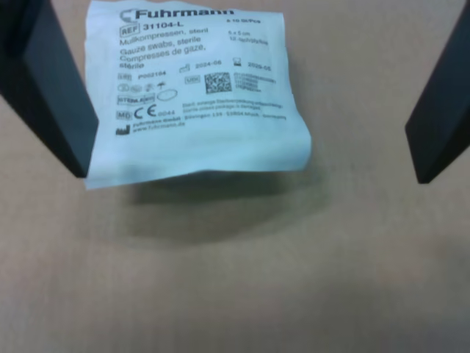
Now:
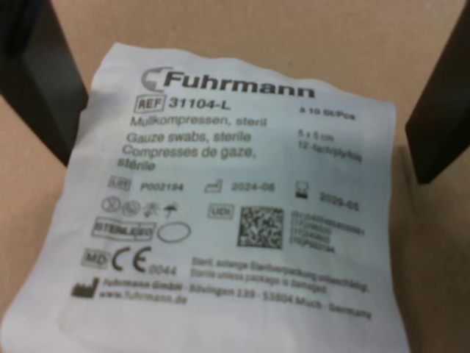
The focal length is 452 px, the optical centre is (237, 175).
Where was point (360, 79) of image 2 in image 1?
[313, 36]
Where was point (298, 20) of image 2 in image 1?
out of view
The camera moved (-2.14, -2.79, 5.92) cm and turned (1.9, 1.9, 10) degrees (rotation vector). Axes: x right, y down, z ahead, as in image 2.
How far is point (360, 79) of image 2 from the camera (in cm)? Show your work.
In image 1: (313, 36)
Lens distortion: small
Without the rotation = (313, 36) rotated by (-1.9, -1.9, -10) degrees = (273, 43)
Disparity in x = 273 - 360 = -87 px
Pixels from centre = 273 - 237 = 36 px
Depth = (focal length * move right - pixels from centre * move ahead) / disparity = (452 * (-2.14) - 36 * 5.92) / (-87) = (-967.28 - 213.12) / (-87) = -1180.4 / (-87) = 13.6 cm
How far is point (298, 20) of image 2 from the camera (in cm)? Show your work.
In image 1: out of view, so can't triangulate
Depth: about 15.3 cm
